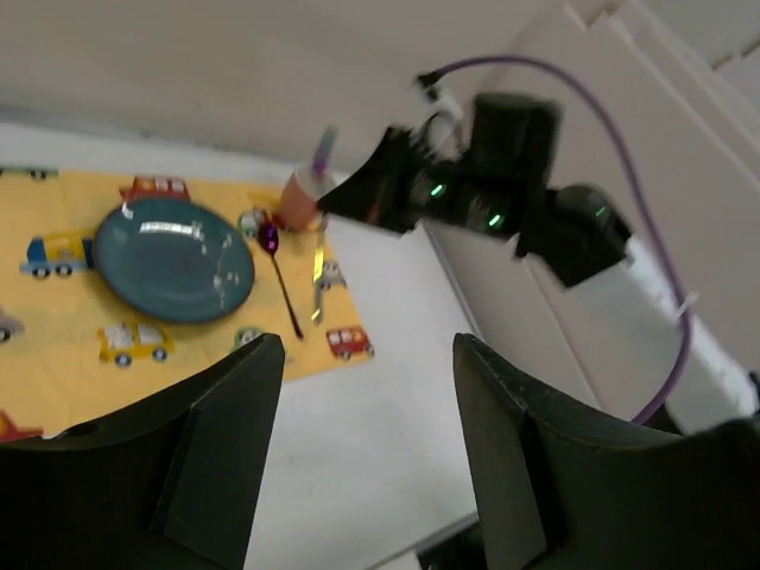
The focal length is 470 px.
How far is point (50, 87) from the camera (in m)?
0.652
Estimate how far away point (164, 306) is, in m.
0.607
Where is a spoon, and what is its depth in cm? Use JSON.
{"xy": [267, 236], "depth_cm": 77.8}
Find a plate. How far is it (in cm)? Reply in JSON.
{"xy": [168, 254], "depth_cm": 65.8}
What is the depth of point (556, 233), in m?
0.357
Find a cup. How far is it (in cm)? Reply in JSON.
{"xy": [304, 189], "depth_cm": 74.9}
